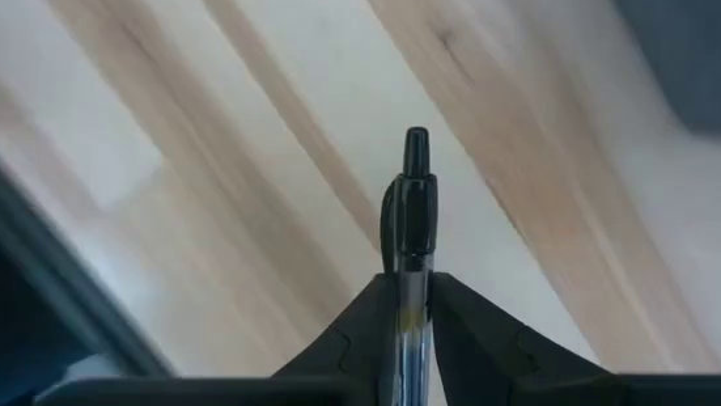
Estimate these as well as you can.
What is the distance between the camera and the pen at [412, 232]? 9.9 cm
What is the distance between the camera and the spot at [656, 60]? 12.8 cm
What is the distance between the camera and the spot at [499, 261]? 14.7 cm
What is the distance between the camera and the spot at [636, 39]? 12.7 cm
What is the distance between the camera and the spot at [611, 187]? 13.7 cm
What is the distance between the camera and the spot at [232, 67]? 14.5 cm
